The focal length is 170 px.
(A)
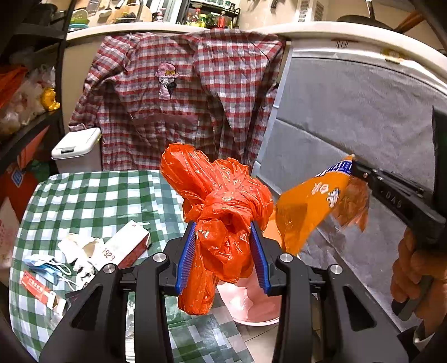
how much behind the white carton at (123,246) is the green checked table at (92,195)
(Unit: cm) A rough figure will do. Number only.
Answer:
11
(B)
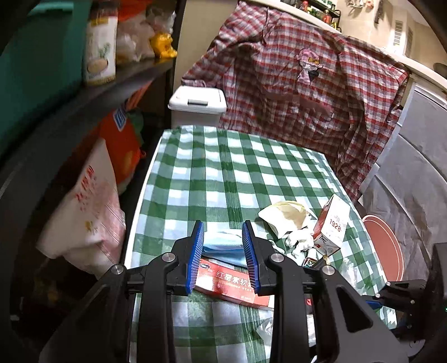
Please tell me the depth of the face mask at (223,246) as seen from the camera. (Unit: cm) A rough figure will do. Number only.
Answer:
18
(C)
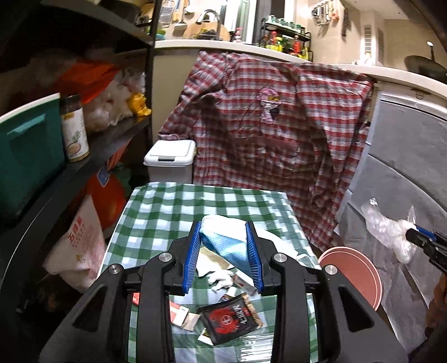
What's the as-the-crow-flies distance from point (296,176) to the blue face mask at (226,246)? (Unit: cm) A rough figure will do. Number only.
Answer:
69
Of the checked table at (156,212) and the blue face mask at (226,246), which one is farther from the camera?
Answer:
checked table
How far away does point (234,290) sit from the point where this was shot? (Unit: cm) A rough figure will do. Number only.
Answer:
26
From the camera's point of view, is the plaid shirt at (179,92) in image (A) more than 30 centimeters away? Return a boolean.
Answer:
true
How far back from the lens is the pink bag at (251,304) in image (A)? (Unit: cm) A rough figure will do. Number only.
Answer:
44
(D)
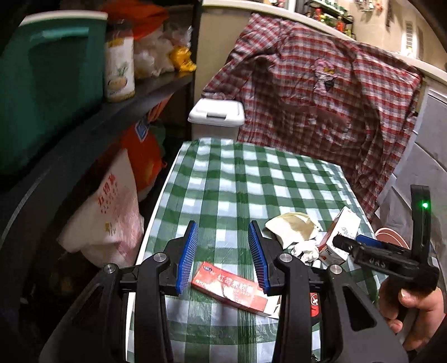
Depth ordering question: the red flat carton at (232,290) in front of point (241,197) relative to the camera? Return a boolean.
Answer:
true
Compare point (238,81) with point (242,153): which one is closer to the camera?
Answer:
point (242,153)
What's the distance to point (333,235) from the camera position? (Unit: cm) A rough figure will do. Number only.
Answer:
22
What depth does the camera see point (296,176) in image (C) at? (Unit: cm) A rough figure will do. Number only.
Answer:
72
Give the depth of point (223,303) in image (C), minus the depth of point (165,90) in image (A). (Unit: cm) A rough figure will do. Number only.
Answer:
-34
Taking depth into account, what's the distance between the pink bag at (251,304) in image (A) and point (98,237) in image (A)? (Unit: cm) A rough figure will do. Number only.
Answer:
47
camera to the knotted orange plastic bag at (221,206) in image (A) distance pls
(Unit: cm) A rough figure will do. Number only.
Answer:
12
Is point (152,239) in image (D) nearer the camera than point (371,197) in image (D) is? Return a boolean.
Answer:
true
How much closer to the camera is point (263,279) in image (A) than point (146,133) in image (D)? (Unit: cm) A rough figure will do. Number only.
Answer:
39
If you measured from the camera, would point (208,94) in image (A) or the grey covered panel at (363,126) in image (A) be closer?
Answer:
grey covered panel at (363,126) in image (A)
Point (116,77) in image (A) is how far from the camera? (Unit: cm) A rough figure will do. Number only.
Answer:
50
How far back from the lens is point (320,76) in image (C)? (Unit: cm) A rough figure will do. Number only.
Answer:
47
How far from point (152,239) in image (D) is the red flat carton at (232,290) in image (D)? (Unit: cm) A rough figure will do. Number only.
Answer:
13
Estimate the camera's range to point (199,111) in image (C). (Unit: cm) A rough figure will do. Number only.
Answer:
72
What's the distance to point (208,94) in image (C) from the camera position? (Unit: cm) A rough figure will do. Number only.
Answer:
66
